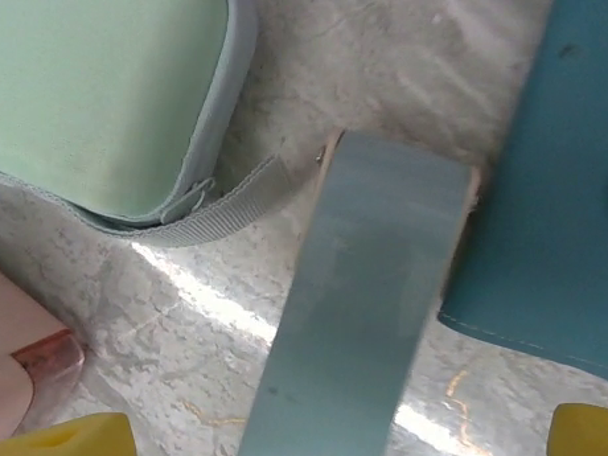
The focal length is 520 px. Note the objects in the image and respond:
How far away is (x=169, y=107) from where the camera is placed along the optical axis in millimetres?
127

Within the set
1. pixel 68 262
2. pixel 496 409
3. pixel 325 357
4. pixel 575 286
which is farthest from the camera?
pixel 68 262

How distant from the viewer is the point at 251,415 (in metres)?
0.117

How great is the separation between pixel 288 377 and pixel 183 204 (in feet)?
0.182

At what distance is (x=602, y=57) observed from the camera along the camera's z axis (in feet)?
0.440

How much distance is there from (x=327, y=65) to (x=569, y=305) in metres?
0.100

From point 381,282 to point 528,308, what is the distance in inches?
2.18

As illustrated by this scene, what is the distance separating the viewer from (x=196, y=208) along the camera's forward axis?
14.5cm

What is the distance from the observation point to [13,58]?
127mm

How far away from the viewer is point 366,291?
0.114m

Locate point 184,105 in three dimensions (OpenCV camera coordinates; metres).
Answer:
(-0.029, -0.030, 0.128)

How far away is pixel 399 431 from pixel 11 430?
0.392ft

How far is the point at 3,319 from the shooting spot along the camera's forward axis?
0.167 m

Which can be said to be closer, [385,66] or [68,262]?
[385,66]

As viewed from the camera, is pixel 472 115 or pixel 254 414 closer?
pixel 254 414

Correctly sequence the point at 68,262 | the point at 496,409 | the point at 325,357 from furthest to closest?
1. the point at 68,262
2. the point at 496,409
3. the point at 325,357

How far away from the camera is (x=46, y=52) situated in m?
0.126

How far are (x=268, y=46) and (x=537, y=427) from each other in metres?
0.148

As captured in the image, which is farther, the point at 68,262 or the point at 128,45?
the point at 68,262

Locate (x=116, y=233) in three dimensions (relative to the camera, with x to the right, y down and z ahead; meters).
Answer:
(-0.049, 0.001, 0.139)

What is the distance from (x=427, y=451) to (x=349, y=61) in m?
0.129

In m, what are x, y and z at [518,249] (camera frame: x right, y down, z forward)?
(0.061, 0.006, 0.142)

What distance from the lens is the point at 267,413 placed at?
116 millimetres
